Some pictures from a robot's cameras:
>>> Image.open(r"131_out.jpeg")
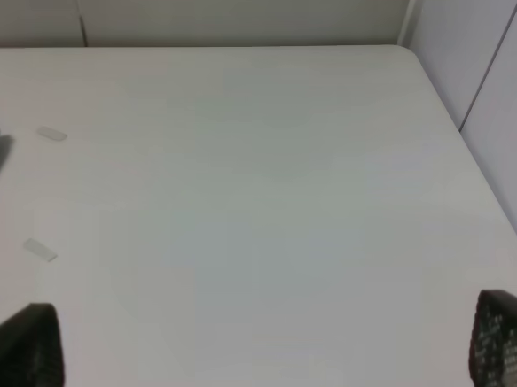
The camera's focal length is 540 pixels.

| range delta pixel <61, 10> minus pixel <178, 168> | 11 cm. |
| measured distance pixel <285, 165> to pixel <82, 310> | 23 cm. |
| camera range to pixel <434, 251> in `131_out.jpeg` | 47 cm. |
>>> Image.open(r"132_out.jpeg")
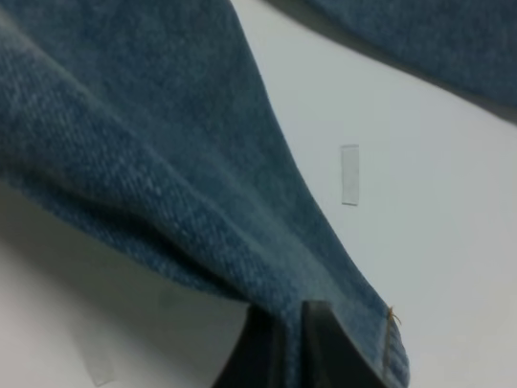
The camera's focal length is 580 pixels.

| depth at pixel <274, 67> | 28 cm. |
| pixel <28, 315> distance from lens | 24 cm. |
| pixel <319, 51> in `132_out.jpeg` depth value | 28 cm. |
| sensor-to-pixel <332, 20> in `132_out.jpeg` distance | 29 cm. |
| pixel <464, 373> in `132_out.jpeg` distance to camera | 31 cm. |
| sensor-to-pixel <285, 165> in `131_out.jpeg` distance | 53 cm. |
